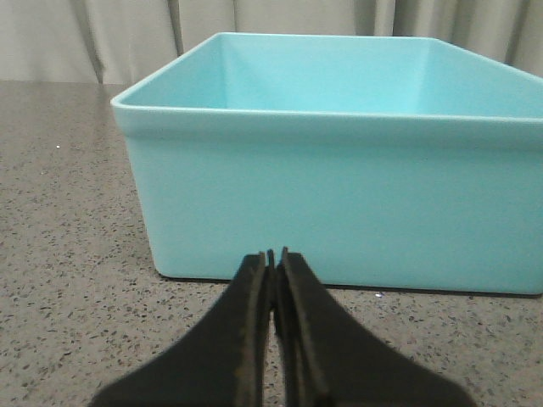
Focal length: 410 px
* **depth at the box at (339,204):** 20.2 centimetres
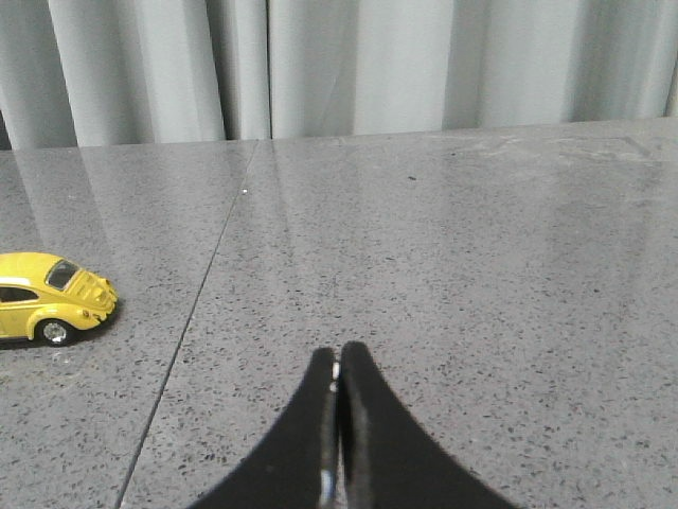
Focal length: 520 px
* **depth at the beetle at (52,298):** 27.3 centimetres
